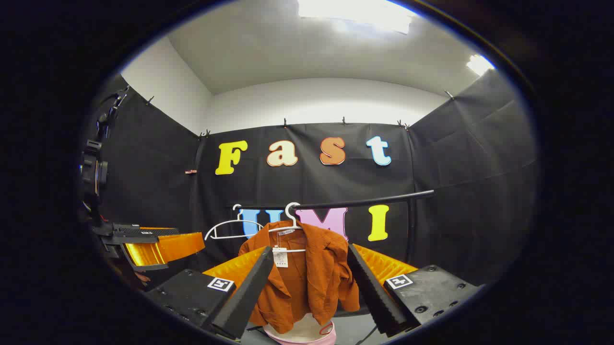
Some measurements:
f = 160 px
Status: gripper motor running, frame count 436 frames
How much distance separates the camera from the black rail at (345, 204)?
401 mm
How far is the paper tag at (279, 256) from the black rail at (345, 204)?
307 mm
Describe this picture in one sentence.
A rust-orange garment hangs on a white hanger from a dark rail, between gripper jaws and in front of black cloth with colourful letters on it.
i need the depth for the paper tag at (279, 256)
454 mm
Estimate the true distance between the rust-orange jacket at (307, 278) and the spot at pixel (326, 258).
105 mm
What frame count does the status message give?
436 frames
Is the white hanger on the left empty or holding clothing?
The hanger on the left is empty.
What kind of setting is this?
An indoor space enclosed by black cloth
